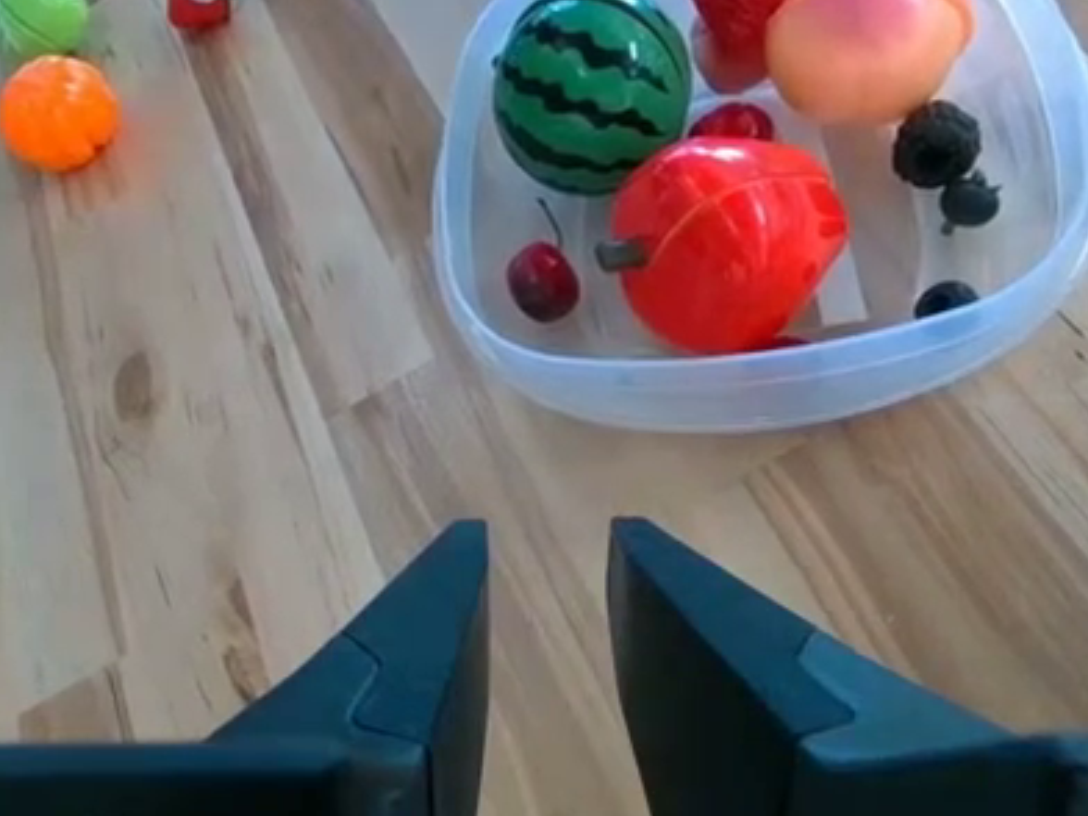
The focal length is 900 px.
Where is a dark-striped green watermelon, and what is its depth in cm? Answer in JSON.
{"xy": [592, 84], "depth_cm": 27.2}
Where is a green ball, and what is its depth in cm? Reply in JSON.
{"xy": [34, 9], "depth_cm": 45.9}
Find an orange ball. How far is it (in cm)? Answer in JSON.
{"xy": [59, 112], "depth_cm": 41.3}
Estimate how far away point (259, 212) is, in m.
0.371
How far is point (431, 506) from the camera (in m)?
0.282
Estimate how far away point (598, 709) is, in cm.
23.9
